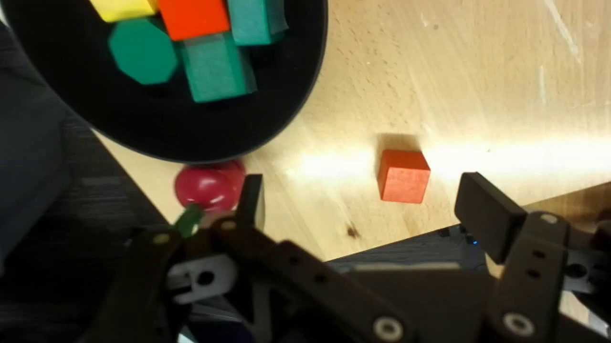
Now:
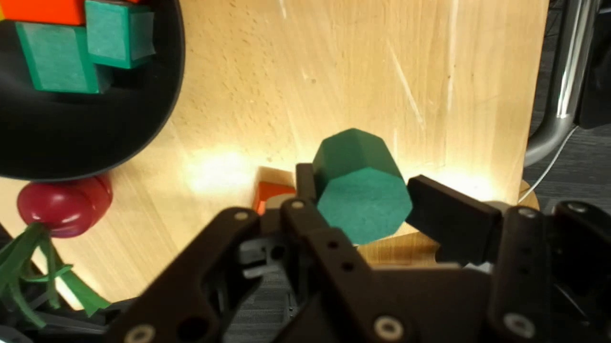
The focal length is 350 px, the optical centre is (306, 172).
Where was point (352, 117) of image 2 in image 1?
[485, 61]
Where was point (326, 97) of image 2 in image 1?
[452, 43]
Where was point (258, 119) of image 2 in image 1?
[377, 82]
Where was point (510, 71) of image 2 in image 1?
out of view
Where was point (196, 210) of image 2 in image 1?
[320, 187]
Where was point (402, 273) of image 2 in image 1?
on the gripper
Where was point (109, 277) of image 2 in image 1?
hidden
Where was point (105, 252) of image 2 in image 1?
hidden
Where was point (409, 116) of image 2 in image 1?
[559, 48]
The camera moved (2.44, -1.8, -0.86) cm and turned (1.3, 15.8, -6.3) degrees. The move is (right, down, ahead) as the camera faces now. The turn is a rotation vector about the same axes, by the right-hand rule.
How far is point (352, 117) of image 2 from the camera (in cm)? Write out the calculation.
Match in image 1: (485, 61)
Lens distortion: small
Without the rotation = (485, 61) rotated by (-1.3, -15.8, 6.3) degrees = (385, 93)
Shift in x = 385 − 352 = 33 px
Pixels from centre = 385 − 306 = 79 px
Depth = (focal length × move right − pixels from centre × move ahead) / shift = (350 × 2.44 − 79 × (-0.86)) / 33 = (854 − (-67.94)) / 33 = 921.94 / 33 = 27.9 cm
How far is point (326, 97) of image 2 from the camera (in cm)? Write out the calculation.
Match in image 1: (452, 43)
Lens distortion: small
Without the rotation = (452, 43) rotated by (-1.3, -15.8, 6.3) degrees = (359, 72)
Shift in x = 359 − 326 = 33 px
Pixels from centre = 359 − 306 = 53 px
Depth = (focal length × move right − pixels from centre × move ahead) / shift = (350 × 2.44 − 53 × (-0.86)) / 33 = (854 − (-45.58)) / 33 = 899.58 / 33 = 27.3 cm
